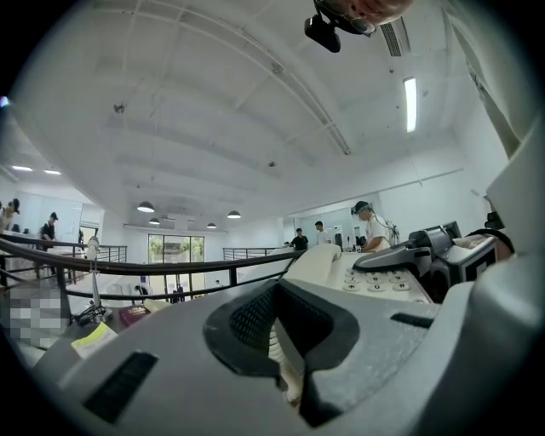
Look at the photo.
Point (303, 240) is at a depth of 4.2 metres.
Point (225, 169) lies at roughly 4.2 metres from the camera.
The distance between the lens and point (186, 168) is 3.8 metres.
